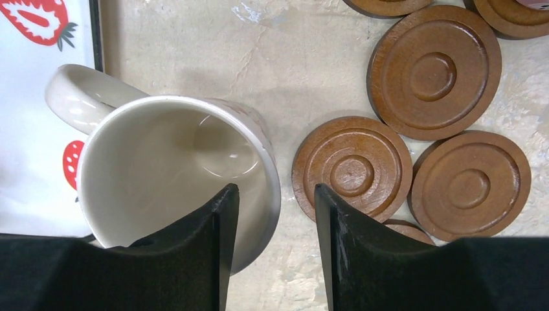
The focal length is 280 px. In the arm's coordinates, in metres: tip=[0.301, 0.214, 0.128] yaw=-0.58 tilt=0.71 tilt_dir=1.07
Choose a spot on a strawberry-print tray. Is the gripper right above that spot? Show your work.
Strawberry-print tray: pixel (50, 34)
Going straight down, the gripper lands at: (276, 188)
Offset right in the image ≈ -0.199 m
Offset up in the image ≈ 0.103 m
Image right, in the arm's axes = (cos(yaw), sin(yaw)) = (cos(-0.58), sin(-0.58)) = (0.836, -0.548)
Image up, in the arm's axes = (-sin(yaw), cos(yaw)) = (0.548, 0.836)
Move = offset right · image right + offset up · image up = -0.199 · (0.836, -0.548) + 0.103 · (0.548, 0.836) = (-0.110, 0.195) m
New position = tip + move = (0.301, 0.214) + (-0.110, 0.195) = (0.191, 0.409) m
Length of the move = √((-0.110)² + 0.195²) = 0.224 m
Lined up (within 0.02 m)? 0.224 ≥ 0.02, so no
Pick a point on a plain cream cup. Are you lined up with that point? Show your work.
Plain cream cup: pixel (172, 146)
Going straight down, the gripper lands at: (276, 188)
Offset right in the image ≈ -0.081 m
Offset up in the image ≈ 0.014 m
Image right, in the arm's axes = (cos(yaw), sin(yaw)) = (cos(-0.58), sin(-0.58)) = (0.836, -0.548)
Image up, in the arm's axes = (-sin(yaw), cos(yaw)) = (0.548, 0.836)
Move = offset right · image right + offset up · image up = -0.081 · (0.836, -0.548) + 0.014 · (0.548, 0.836) = (-0.060, 0.056) m
New position = tip + move = (0.301, 0.214) + (-0.060, 0.056) = (0.241, 0.270) m
Length of the move = √((-0.060)² + 0.056²) = 0.082 m
Lined up (within 0.02 m)? 0.082 ≥ 0.02, so no
